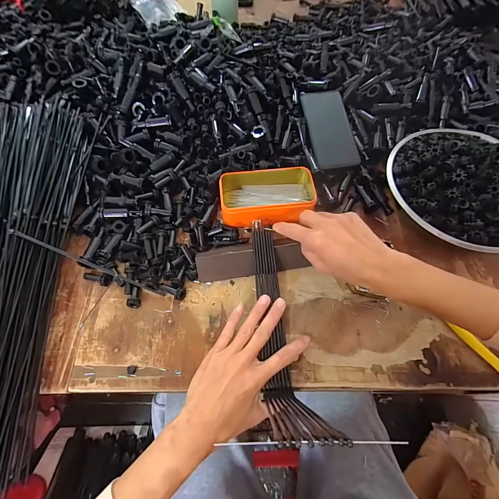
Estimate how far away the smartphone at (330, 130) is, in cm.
50.0
